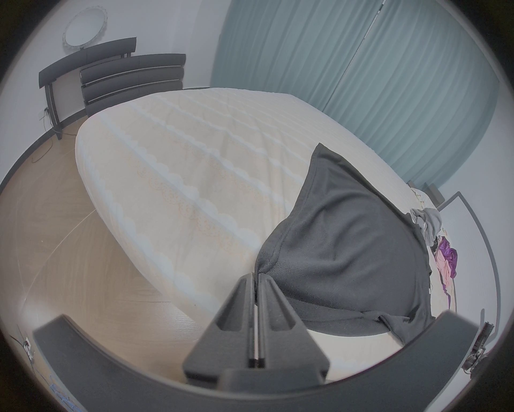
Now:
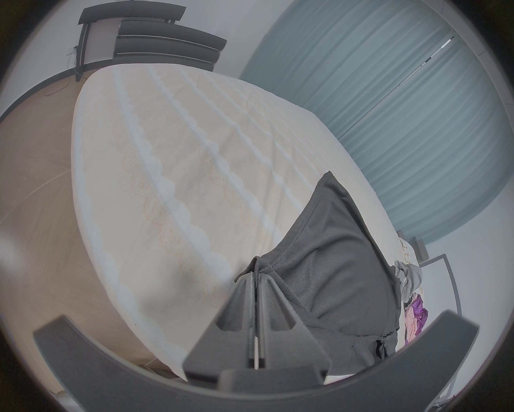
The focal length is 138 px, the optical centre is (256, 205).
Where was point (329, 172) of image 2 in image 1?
[320, 144]
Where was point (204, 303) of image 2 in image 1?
[246, 268]
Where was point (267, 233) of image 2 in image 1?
[278, 205]
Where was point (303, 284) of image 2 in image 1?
[320, 237]
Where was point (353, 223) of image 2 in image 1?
[356, 182]
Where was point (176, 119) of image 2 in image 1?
[177, 140]
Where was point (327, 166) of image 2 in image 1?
[316, 139]
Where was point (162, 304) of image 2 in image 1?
[214, 277]
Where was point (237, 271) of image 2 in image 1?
[263, 239]
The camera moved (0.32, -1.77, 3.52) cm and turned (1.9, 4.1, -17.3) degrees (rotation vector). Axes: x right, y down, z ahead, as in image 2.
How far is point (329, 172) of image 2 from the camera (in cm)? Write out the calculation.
Same point in image 1: (320, 144)
Lens distortion: too large to triangulate
Depth ≈ 32.9 cm
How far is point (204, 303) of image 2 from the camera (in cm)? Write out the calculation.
Same point in image 1: (246, 268)
Lens distortion: too large to triangulate
Depth ≈ 9.0 cm
